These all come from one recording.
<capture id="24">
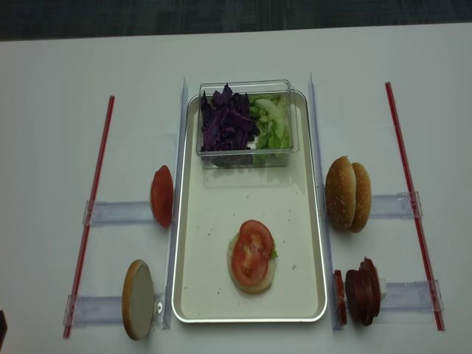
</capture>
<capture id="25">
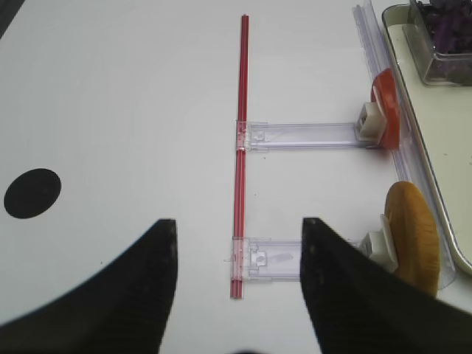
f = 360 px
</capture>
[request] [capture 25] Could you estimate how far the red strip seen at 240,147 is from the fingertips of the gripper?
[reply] 28.4cm
